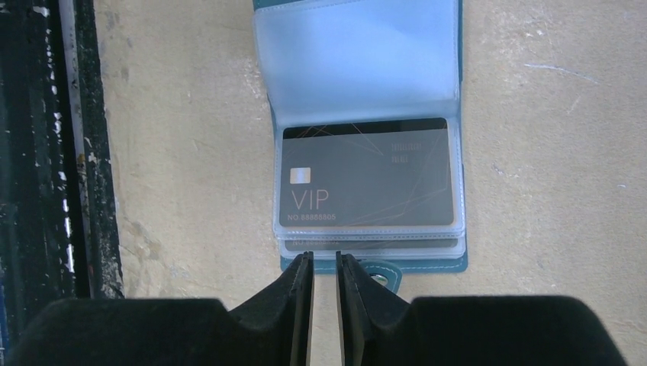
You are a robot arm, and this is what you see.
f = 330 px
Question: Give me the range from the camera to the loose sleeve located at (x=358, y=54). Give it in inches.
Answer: From the viewpoint of this photo, the loose sleeve located at (x=358, y=54) is 7 inches away.

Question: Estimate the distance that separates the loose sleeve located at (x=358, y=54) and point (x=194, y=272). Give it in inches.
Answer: The estimated distance from point (x=194, y=272) to the loose sleeve located at (x=358, y=54) is 6 inches.

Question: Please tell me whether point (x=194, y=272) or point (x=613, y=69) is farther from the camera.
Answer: Ranking point (x=194, y=272) and point (x=613, y=69) by depth, the farther comes out as point (x=194, y=272).

